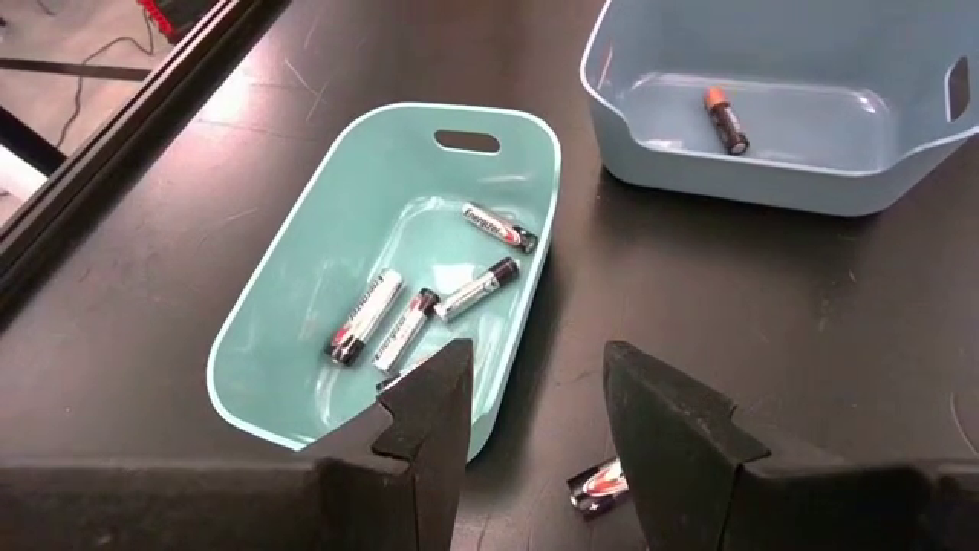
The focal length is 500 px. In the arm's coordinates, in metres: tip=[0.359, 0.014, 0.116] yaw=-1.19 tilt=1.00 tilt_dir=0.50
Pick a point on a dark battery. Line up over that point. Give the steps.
Dark battery: at (597, 487)
Where the gripper would land: (566, 481)
Error right in the image ≈ 0.012 m
Error up in the image ≈ -0.004 m
Image right, in the arm's axes = (cos(yaw), sin(yaw)) = (cos(-1.19), sin(-1.19)) = (0.372, -0.928)
Image up, in the arm's axes = (-sin(yaw), cos(yaw)) = (0.928, 0.372)
Move = error right · image right + error up · image up = 0.012 · (0.372, -0.928) + (-0.004) · (0.928, 0.372) = (0.001, -0.013) m
Target = tip + move = (0.359, 0.014) + (0.001, -0.013) = (0.360, 0.001) m
Length of the move = √(0.001² + (-0.013)²) = 0.013 m
Already lined up (within 0.02 m)? 0.013 < 0.02, so yes
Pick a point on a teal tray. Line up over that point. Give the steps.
Teal tray: at (375, 221)
Where the gripper would land: (566, 481)
Error right in the image ≈ -0.083 m
Error up in the image ≈ 0.119 m
Image right, in the arm's axes = (cos(yaw), sin(yaw)) = (cos(-1.19), sin(-1.19)) = (0.372, -0.928)
Image up, in the arm's axes = (-sin(yaw), cos(yaw)) = (0.928, 0.372)
Move = error right · image right + error up · image up = -0.083 · (0.372, -0.928) + 0.119 · (0.928, 0.372) = (0.080, 0.121) m
Target = tip + move = (0.359, 0.014) + (0.080, 0.121) = (0.439, 0.135) m
Length of the move = √(0.080² + 0.121²) = 0.145 m
Already lined up (within 0.02 m)? 0.145 ≥ 0.02, so no
